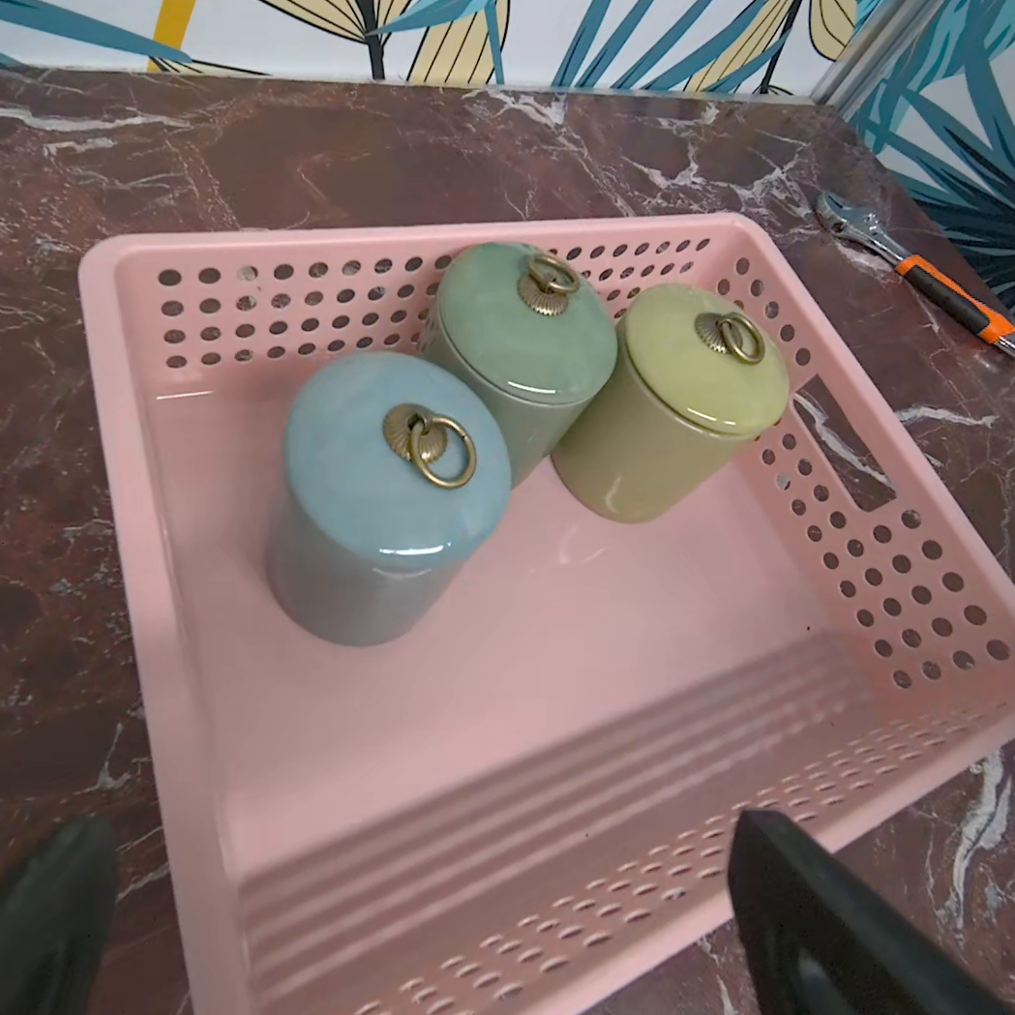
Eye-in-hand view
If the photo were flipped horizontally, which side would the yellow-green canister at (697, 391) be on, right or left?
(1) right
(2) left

2

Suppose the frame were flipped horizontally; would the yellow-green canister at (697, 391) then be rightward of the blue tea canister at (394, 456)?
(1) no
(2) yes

1

